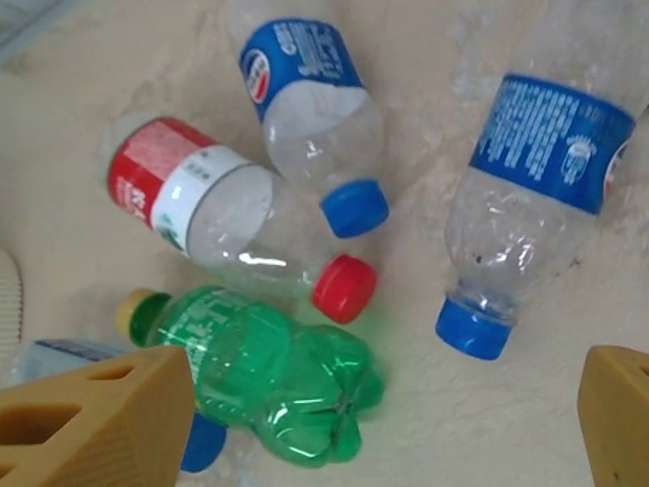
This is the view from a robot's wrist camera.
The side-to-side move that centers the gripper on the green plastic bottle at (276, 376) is 50 mm to the left.
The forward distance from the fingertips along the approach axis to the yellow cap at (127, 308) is 178 mm.
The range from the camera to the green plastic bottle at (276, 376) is 253 mm.
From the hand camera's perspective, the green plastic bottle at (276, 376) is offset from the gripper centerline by 125 mm down.
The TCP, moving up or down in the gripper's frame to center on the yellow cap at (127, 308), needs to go 140 mm down.
